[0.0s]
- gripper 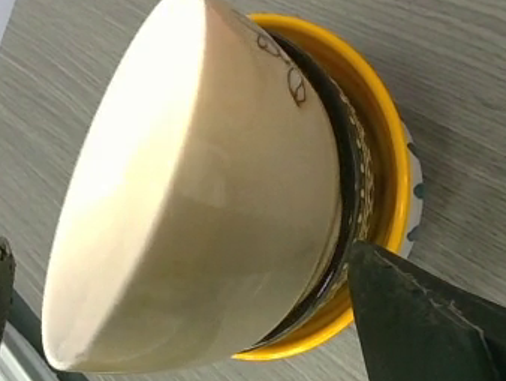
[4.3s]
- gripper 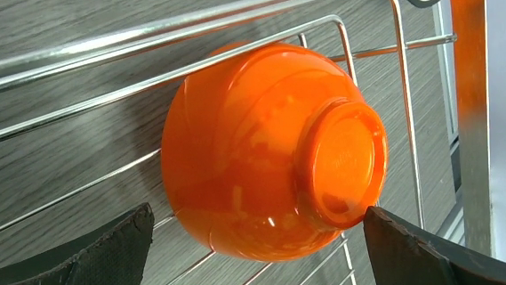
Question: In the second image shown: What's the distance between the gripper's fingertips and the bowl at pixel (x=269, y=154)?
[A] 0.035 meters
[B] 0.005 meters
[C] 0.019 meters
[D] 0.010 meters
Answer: A

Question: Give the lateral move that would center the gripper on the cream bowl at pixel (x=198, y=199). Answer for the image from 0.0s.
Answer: 0.003 meters right

